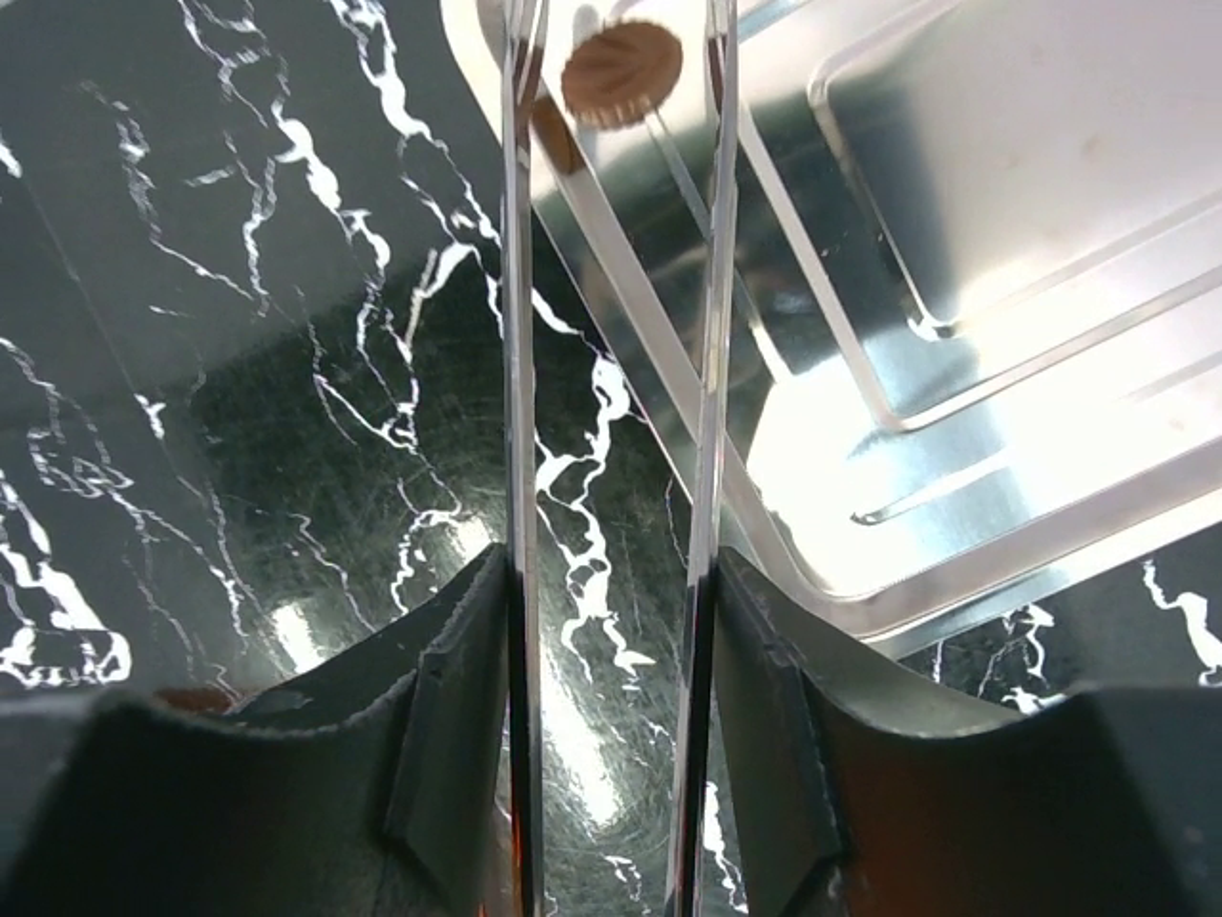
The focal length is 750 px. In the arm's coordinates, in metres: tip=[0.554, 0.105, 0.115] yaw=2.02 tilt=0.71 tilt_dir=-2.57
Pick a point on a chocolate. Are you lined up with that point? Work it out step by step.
Chocolate: pixel (621, 71)
Spot straight below the gripper: (646, 477)
Error right in the picture ≈ -0.006 m
Error up in the picture ≈ 0.122 m
Picture right, in the arm's axes = (cos(yaw), sin(yaw)) = (cos(2.02), sin(2.02)) = (-0.434, 0.901)
Picture up, in the arm's axes = (-sin(yaw), cos(yaw)) = (-0.901, -0.434)
Move = error right × picture right + error up × picture up = -0.006 × (-0.434, 0.901) + 0.122 × (-0.901, -0.434) = (-0.107, -0.058) m
New position = tip + move = (0.554, 0.105) + (-0.107, -0.058) = (0.447, 0.047) m
Distance to move = √((-0.107)² + (-0.058)²) = 0.122 m
Lined up (within 0.02 m)? 0.122 ≥ 0.02, so no
